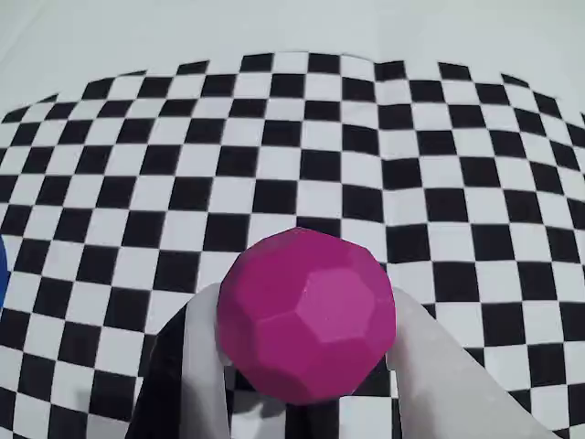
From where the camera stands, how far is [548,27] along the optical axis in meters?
0.34

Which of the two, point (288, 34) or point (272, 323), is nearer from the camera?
point (272, 323)

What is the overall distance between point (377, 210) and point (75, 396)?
0.525 ft

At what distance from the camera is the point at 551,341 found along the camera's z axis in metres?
0.19

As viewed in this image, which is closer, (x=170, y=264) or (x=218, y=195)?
(x=170, y=264)

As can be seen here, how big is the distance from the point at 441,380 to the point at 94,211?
0.641 ft

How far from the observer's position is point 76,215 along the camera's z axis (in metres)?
0.22

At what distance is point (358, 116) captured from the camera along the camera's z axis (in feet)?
0.87

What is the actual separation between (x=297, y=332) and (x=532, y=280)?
15.6cm

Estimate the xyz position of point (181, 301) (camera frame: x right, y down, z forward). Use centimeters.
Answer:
(-6.1, 3.5, 19.7)

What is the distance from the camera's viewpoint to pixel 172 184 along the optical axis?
23.1 cm

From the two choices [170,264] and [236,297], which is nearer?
[236,297]

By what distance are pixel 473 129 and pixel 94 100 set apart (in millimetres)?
222

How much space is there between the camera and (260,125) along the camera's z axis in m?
0.26

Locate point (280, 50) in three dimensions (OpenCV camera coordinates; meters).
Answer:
(-0.030, -0.102, 0.295)

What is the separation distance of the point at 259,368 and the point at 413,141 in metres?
0.19

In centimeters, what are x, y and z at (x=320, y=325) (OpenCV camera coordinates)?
(-0.1, 1.9, 8.7)

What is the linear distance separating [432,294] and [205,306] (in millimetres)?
118

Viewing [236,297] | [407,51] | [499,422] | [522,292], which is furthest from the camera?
[407,51]

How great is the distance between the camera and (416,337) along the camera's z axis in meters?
0.09

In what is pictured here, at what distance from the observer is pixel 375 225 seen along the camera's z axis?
22.4 centimetres

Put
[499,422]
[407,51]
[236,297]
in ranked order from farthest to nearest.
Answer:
[407,51]
[236,297]
[499,422]

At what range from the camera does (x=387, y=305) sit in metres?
0.10
